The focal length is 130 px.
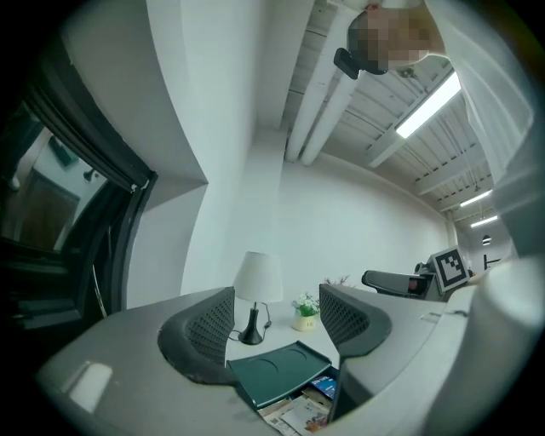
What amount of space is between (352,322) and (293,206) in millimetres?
1352

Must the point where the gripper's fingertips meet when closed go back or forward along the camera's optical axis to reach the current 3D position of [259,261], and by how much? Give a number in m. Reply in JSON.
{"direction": "forward", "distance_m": 0.332}

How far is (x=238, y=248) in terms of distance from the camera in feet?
3.321

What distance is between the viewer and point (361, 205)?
1559 mm

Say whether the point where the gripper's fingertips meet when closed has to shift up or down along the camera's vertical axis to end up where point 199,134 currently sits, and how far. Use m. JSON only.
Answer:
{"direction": "up", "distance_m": 0.318}

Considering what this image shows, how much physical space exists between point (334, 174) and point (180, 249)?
1844 millimetres

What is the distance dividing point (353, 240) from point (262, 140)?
5.275 feet

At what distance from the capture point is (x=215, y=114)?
0.382 metres

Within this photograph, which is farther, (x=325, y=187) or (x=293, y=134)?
(x=325, y=187)

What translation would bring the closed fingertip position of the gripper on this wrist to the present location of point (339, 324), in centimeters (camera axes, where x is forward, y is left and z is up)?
(-3.8, -4.0, -2.5)

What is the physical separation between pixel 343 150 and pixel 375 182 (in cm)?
76.1

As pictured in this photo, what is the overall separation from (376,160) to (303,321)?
223.4cm

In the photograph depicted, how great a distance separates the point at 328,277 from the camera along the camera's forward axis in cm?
123.1

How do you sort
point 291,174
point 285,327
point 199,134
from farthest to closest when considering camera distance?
point 291,174, point 285,327, point 199,134

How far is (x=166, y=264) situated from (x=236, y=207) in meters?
0.763

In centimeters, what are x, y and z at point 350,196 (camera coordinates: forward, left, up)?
(156.5, -103.4, 29.9)

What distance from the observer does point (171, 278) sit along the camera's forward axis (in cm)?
37.3

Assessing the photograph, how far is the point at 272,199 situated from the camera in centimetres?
118.3

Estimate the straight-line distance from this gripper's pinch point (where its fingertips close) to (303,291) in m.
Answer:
1.275

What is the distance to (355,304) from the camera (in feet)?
0.209

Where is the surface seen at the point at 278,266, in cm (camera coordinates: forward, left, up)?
(46.8, -1.7, -18.1)

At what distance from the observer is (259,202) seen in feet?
3.773

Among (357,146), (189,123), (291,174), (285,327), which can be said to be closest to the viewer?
(189,123)

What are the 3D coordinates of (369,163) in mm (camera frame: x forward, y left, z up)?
(1667, -1513, 865)

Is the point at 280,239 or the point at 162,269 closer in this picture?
the point at 162,269

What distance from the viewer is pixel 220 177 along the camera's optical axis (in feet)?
2.069

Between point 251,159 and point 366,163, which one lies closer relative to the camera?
point 251,159
